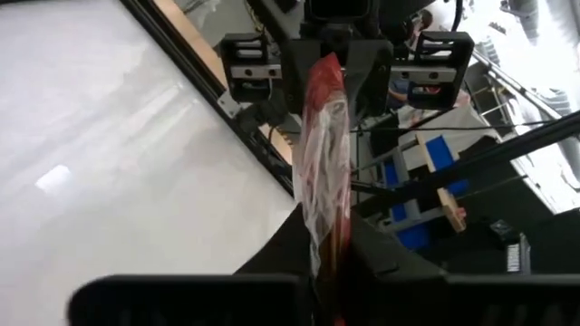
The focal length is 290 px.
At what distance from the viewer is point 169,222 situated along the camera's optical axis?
1.455ft

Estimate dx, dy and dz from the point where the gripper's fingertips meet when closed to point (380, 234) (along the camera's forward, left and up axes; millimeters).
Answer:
(-34, -13, 1)

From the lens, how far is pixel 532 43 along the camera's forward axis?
350.2 cm

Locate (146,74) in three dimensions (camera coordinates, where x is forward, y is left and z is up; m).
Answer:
(0.533, 0.267, 0.167)

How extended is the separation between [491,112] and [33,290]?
494.5 cm

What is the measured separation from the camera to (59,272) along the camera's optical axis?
31.0 centimetres

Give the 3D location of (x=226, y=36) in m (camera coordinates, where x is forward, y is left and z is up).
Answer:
(0.225, 0.051, 0.100)

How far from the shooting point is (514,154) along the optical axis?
58.9cm

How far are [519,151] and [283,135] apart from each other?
0.549 metres

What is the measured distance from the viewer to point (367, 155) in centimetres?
403.1

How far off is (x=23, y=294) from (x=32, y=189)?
0.360 ft

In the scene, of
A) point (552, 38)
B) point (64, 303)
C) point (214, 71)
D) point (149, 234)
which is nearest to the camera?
point (64, 303)

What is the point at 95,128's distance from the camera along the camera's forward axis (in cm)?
41.1

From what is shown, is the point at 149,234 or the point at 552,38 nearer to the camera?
the point at 149,234

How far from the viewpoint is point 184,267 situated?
43.3cm

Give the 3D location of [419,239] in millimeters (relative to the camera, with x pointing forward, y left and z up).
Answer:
(2835, -1229, -711)

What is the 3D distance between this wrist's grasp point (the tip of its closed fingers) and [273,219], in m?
0.564

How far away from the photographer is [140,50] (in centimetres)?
54.9

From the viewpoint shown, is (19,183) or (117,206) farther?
(117,206)

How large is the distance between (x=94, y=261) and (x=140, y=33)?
1.437 ft

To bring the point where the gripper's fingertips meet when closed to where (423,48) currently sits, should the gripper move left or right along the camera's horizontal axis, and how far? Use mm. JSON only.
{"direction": "right", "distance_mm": 85}

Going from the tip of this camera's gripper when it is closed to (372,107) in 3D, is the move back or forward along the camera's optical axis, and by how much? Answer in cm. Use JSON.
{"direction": "forward", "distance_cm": 11.4}

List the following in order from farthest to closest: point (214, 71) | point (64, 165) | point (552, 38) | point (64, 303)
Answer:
point (552, 38) → point (214, 71) → point (64, 165) → point (64, 303)

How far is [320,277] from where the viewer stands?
75 millimetres

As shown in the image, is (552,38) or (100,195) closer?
(100,195)

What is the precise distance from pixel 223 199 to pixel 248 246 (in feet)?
0.335

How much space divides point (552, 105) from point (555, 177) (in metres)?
0.941
